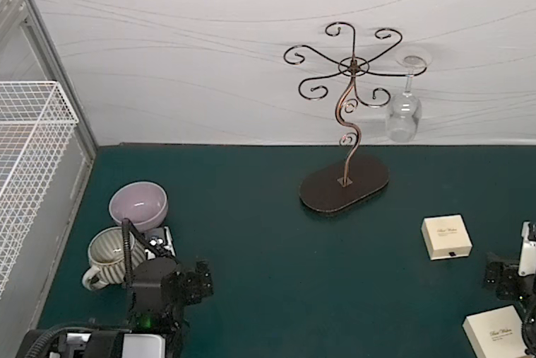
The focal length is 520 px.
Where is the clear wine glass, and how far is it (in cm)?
(406, 110), 98.3 cm
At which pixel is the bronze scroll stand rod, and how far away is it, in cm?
(357, 141), 107.6 cm
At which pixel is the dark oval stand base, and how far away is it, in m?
(332, 187), 1.143 m
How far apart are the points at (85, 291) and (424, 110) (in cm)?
71.8
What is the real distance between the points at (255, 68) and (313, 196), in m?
0.30
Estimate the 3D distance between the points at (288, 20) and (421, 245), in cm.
52.7
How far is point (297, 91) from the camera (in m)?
0.88
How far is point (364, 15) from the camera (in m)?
1.01
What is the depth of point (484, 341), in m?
0.90
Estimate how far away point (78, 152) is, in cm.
123.1
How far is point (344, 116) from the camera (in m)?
1.01
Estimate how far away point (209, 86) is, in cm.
111.8
